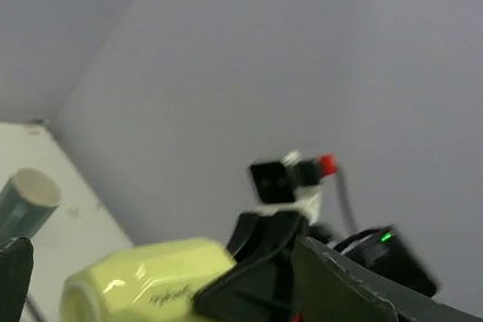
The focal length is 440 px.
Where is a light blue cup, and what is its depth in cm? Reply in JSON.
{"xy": [28, 198], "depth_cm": 62.4}
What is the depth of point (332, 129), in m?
0.770
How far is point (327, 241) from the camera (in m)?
0.345
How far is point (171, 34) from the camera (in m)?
0.914
